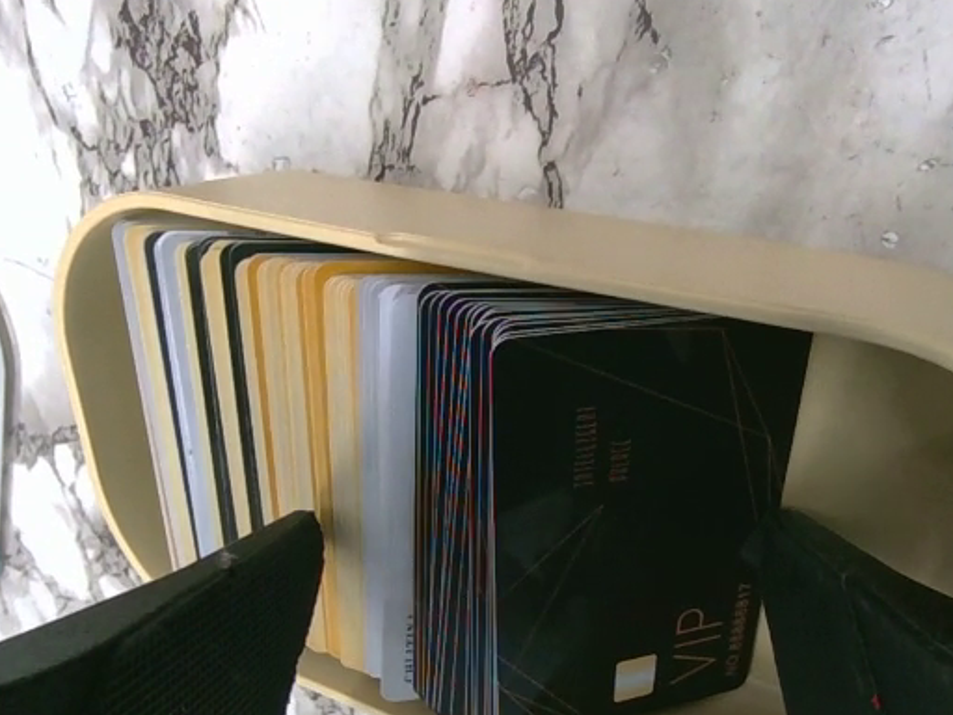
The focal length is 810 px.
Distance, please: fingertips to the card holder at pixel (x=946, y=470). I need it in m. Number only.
0.072
